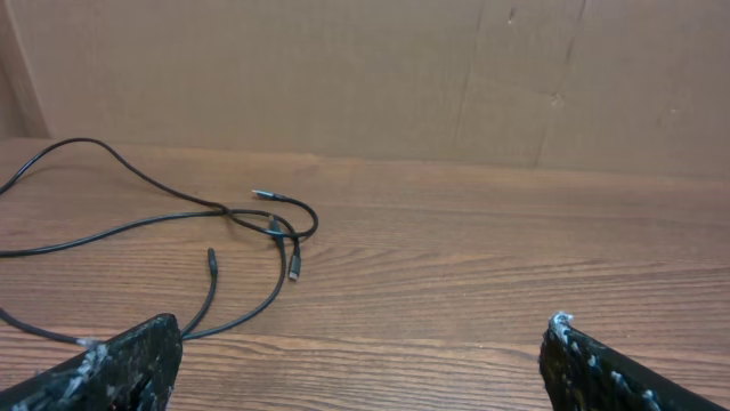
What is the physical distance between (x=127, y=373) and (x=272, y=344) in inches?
9.01

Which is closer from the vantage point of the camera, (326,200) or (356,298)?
(356,298)

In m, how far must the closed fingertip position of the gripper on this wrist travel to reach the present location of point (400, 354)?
0.21

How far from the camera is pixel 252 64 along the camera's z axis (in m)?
0.55

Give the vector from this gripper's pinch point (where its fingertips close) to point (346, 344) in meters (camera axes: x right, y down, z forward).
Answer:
(-0.015, 0.076, 0.199)

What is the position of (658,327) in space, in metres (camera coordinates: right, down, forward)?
(0.263, 0.109, 0.330)

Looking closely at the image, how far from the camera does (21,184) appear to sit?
47.6cm

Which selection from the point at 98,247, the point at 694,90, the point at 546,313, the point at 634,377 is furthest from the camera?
the point at 694,90

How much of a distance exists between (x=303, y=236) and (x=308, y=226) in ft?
0.07

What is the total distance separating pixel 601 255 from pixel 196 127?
1.980ft

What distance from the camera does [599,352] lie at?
0.246 ft

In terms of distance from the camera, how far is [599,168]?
637mm

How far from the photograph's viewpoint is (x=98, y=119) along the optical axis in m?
0.60

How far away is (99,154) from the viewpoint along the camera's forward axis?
22.35 inches

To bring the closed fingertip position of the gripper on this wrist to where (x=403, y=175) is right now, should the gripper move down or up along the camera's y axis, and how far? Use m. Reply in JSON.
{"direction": "up", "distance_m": 0.081}

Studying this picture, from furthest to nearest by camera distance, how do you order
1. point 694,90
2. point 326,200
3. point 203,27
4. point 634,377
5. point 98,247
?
point 694,90 → point 203,27 → point 326,200 → point 98,247 → point 634,377

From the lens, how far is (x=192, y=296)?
1.074 ft

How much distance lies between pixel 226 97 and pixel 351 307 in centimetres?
41.5

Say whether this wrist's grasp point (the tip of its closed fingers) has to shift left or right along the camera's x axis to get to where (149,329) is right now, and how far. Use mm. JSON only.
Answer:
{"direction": "left", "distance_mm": 48}

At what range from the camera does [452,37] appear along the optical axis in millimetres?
537

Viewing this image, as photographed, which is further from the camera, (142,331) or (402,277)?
(402,277)

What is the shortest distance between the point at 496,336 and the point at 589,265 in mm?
170

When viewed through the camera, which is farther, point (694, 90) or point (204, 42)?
point (694, 90)

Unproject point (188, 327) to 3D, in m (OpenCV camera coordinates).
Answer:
(-0.142, 0.096, 0.294)

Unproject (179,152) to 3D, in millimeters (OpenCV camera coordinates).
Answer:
(-298, -86, 590)

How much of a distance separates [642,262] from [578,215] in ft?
0.33

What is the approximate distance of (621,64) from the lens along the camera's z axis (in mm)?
555
